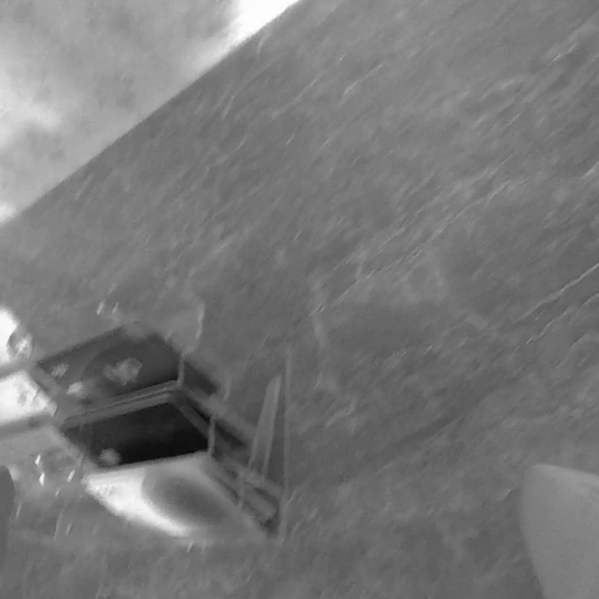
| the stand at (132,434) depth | 0.24 m. |
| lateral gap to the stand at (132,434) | Left by 0.06 m. |
